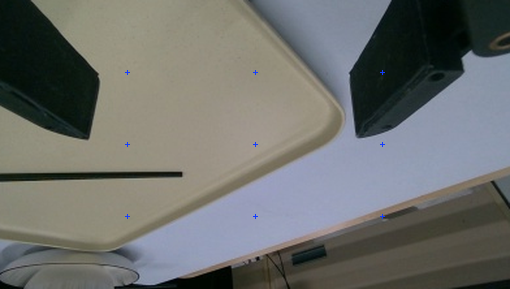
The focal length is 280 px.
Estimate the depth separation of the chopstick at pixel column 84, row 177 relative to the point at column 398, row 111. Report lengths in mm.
170 mm.
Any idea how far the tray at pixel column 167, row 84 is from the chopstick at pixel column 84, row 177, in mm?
134 mm.
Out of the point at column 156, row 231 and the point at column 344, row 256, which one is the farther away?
The point at column 344, row 256.
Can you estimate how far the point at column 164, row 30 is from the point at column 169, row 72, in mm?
28 mm.
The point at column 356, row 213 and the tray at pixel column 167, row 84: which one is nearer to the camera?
The tray at pixel column 167, row 84.
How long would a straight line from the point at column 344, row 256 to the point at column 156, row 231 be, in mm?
1185 mm.
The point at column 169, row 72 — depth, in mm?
170 mm.
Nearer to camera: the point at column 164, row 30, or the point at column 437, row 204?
The point at column 164, row 30.
